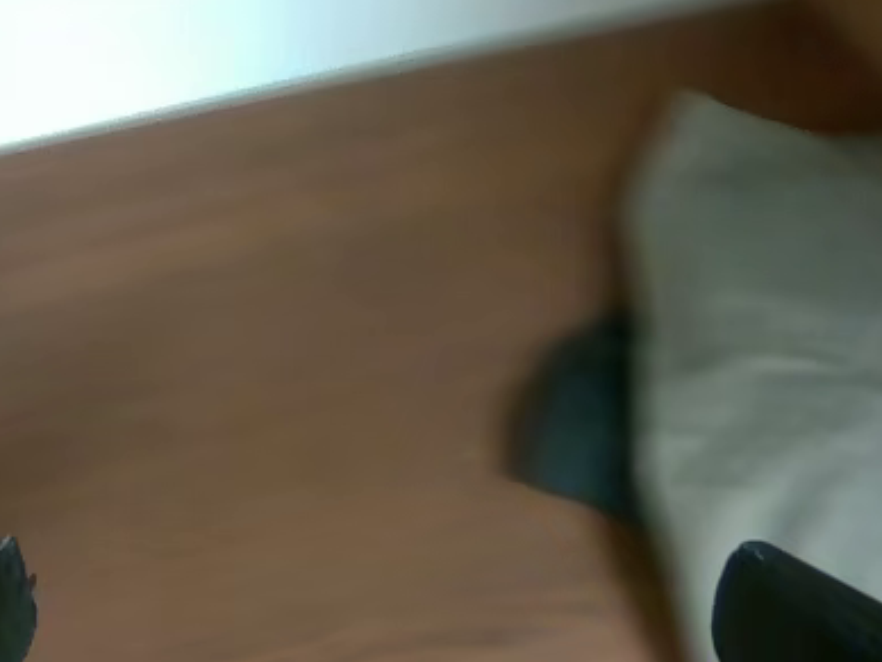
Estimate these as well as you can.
Query: What is the distance that the fingertips are from the fabric located at (871,381)? Use mm. A rough figure will do. Leave out the unit.
Result: 409
